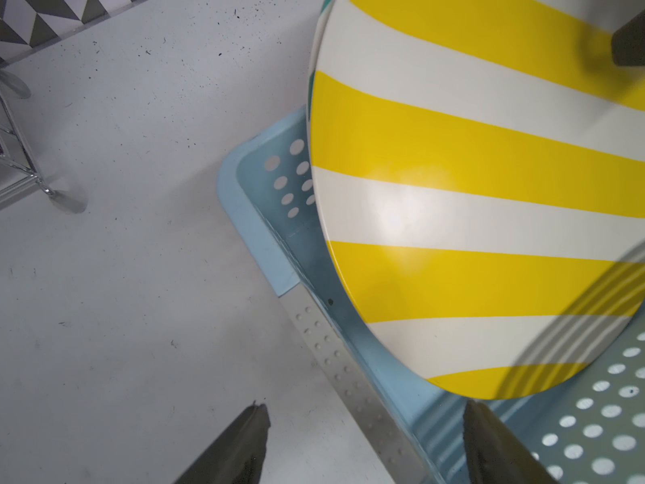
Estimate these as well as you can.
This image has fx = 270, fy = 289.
1. What's the camera depth reading for the plate @ (480, 188)? Reply in plain English.
0.146 m, roughly.
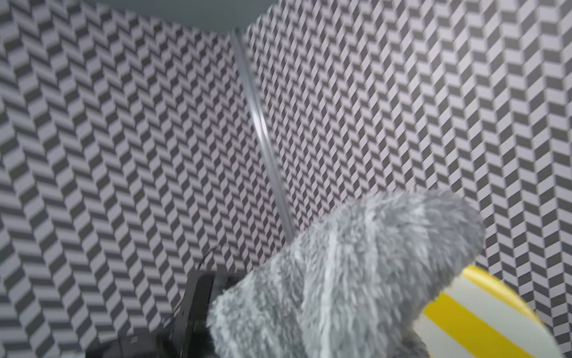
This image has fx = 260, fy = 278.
2. What's the camera depth reading for the surface at (221, 174)? Reply in plain English.
0.737 m, roughly.
